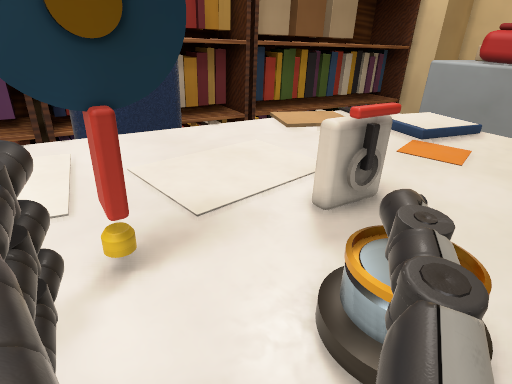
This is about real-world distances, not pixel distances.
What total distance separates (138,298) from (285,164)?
0.453 metres

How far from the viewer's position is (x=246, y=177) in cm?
64.6

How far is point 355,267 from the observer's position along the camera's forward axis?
0.900 ft

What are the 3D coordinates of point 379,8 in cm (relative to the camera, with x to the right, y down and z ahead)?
(113.7, -168.9, 303.5)

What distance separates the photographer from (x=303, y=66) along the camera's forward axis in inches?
97.95

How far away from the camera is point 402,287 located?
91mm

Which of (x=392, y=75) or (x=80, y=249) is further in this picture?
(x=392, y=75)

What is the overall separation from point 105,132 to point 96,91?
3.7cm

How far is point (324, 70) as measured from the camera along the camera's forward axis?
102.26 inches

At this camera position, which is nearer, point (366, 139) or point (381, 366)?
point (381, 366)

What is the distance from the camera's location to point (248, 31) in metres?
2.009

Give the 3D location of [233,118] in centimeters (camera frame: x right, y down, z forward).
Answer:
(-16.1, -52.4, 235.2)

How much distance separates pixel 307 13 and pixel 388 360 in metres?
2.549

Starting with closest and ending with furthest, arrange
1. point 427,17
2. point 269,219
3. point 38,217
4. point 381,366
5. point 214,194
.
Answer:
point 381,366 < point 38,217 < point 269,219 < point 214,194 < point 427,17

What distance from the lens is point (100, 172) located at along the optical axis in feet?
1.031

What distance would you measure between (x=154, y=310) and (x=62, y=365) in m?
0.086

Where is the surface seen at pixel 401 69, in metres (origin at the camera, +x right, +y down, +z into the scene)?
(1.314, -1.106, 2.978)

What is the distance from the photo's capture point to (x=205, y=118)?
2.067 m

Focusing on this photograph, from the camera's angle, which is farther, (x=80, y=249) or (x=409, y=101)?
(x=409, y=101)

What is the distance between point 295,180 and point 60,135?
1.493 metres

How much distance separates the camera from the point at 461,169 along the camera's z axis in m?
0.746

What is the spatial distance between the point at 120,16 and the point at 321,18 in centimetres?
240.6

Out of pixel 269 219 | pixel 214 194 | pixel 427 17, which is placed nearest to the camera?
pixel 269 219
